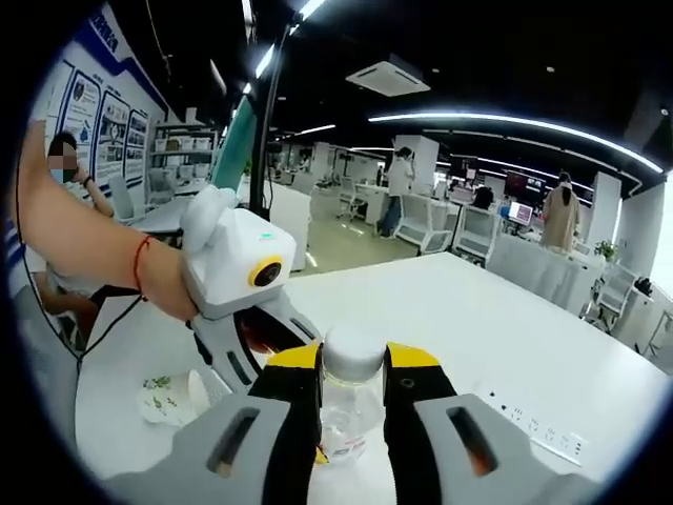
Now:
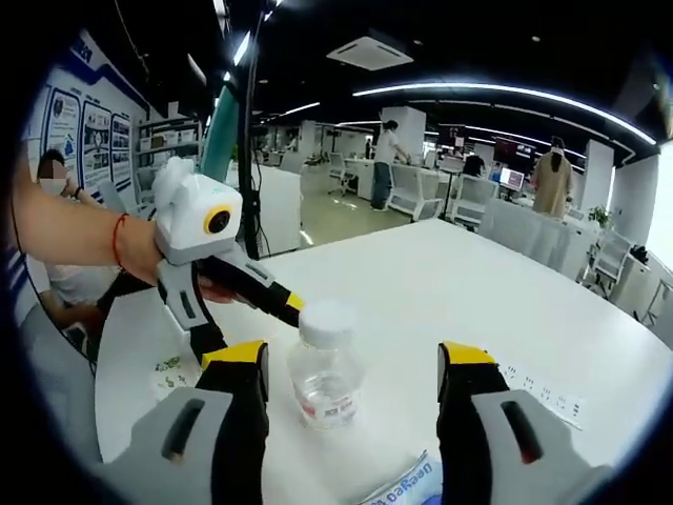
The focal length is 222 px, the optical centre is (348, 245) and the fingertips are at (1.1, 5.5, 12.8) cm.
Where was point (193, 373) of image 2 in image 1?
[183, 397]
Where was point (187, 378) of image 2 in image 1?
[177, 401]
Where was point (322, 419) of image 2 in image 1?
[331, 458]
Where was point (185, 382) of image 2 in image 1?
[176, 404]
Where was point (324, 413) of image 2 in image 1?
[334, 453]
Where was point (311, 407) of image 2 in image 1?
[323, 444]
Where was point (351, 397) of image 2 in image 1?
[366, 437]
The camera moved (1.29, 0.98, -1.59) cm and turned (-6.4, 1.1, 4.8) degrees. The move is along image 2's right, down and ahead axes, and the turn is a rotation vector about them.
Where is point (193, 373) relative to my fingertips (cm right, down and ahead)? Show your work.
Same point in image 1: (183, 397)
Lens distortion: too large to triangulate
Depth ≈ 16.3 cm
Right of the camera ≈ -16.5 cm
Down from the camera ≈ 13.7 cm
From the fingertips = (right, down, depth) − fingertips = (-16.5, 13.7, 16.3) − (1.1, 5.5, 12.8) = (-17.6, 8.2, 3.5) cm
Between the fingers? no
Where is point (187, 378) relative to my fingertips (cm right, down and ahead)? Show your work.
Same point in image 1: (177, 401)
Lens distortion: too large to triangulate
Depth ≈ 15.7 cm
Right of the camera ≈ -17.1 cm
Down from the camera ≈ 14.2 cm
From the fingertips = (right, down, depth) − fingertips = (-17.1, 14.2, 15.7) − (1.1, 5.5, 12.8) = (-18.2, 8.7, 2.9) cm
Between the fingers? no
